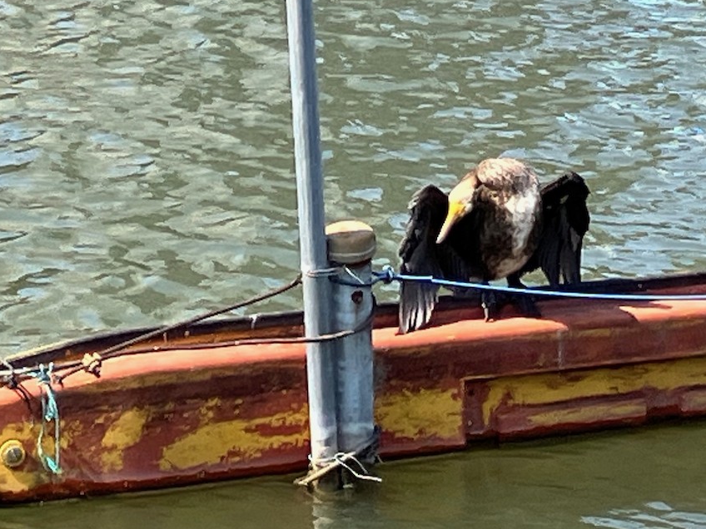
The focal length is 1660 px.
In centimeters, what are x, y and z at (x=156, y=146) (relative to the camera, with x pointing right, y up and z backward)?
(-145, 87, -1228)

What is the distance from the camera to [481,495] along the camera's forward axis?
7.47 meters

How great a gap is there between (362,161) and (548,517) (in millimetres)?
4975

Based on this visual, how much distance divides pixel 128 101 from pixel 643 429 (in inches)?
260

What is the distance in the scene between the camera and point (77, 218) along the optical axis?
1097 centimetres

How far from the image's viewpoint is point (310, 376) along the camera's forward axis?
7.10 meters

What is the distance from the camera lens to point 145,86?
541 inches

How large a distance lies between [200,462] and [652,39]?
875cm

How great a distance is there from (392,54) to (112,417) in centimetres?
797

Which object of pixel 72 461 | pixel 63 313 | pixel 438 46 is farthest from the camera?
pixel 438 46

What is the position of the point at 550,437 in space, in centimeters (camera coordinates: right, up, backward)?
(93, -82, -786)

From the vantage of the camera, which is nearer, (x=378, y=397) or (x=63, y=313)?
(x=378, y=397)

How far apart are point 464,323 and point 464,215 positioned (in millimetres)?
507

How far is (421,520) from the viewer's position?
729 cm

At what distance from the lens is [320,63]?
47.1 feet

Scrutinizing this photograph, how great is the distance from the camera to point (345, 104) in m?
13.2

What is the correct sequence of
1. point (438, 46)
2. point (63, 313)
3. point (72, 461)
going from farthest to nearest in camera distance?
point (438, 46)
point (63, 313)
point (72, 461)

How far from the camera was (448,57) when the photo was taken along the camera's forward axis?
14.4 m

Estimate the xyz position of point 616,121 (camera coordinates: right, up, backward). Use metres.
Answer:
(2.01, 1.09, -12.62)

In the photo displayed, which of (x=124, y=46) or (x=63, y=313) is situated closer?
(x=63, y=313)

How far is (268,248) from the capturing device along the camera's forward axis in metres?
10.4

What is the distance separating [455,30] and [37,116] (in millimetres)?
4172

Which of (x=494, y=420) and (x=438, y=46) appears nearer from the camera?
(x=494, y=420)
